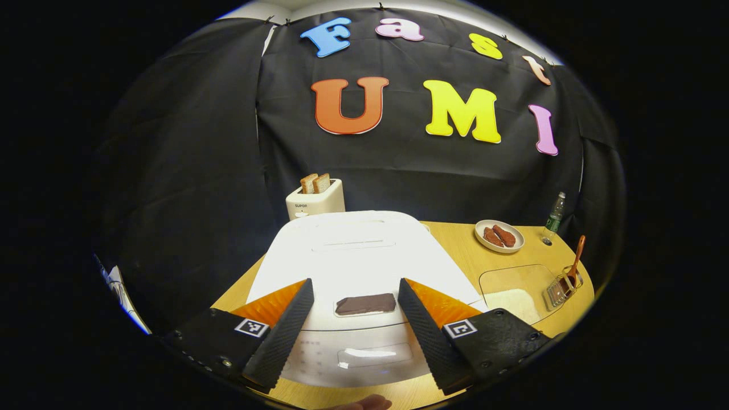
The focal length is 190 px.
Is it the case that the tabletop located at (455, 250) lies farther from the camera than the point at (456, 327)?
Yes.
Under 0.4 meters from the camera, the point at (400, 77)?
No.
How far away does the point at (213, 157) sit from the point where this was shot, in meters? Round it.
0.50 meters.
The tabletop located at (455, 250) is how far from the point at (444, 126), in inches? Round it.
22 inches.
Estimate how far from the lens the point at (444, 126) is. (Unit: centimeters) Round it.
63 centimeters.
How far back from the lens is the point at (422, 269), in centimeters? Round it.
19 centimeters.
